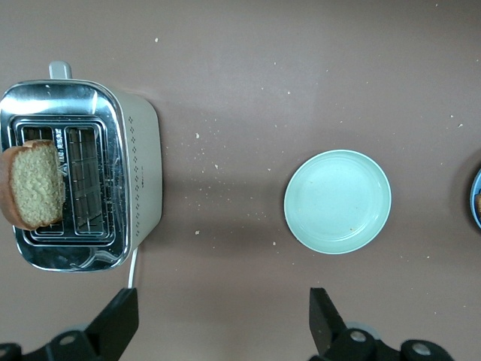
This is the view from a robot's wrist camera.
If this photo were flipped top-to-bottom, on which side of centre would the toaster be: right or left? Left
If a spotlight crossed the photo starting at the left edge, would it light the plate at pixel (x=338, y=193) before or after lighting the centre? After
